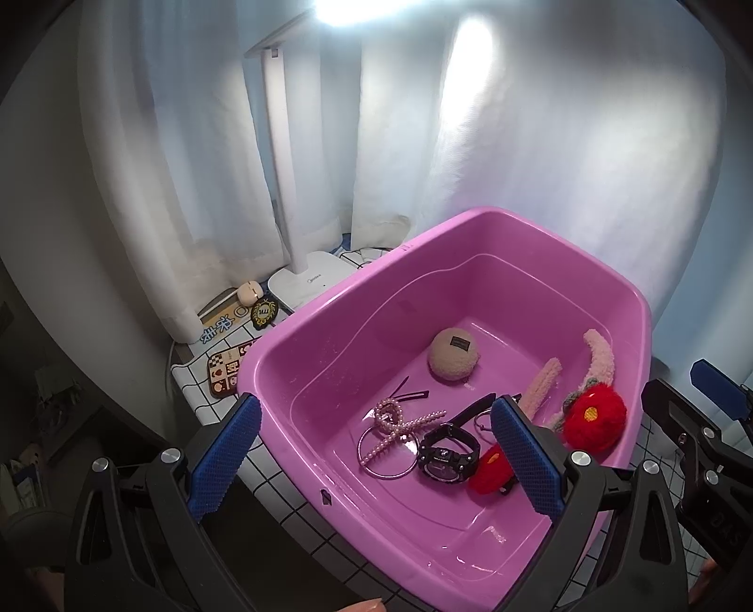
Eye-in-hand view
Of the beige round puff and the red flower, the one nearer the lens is the red flower.
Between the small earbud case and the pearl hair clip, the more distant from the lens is the small earbud case.
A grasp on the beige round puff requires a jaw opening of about 6.8 centimeters.
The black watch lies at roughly 25.2 centimeters from the camera.
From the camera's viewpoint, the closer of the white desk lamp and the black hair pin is the black hair pin.
